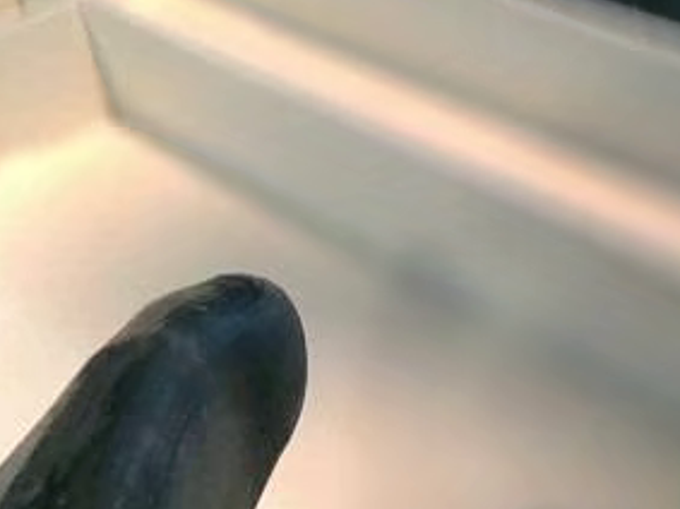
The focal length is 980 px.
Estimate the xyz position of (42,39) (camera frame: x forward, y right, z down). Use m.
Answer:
(0.225, -0.066, -0.048)

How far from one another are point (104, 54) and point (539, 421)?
0.456ft

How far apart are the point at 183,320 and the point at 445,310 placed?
0.083 meters

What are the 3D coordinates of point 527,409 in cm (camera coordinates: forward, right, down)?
(14.2, 2.8, 2.3)

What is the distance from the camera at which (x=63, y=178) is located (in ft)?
0.723

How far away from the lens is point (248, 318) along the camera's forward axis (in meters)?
0.088

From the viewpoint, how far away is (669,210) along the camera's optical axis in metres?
0.159

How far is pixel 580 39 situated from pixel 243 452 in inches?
4.46

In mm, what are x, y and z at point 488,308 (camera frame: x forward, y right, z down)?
(160, 25, 9)

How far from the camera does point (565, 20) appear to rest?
171 millimetres

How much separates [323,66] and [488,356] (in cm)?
8.8

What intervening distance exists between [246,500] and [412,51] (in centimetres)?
13.2

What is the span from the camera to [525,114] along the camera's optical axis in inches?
7.19

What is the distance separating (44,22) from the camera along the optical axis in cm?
22.4

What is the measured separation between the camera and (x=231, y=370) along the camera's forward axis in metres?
0.086

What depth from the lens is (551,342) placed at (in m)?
0.151

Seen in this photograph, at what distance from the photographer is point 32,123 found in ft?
0.753
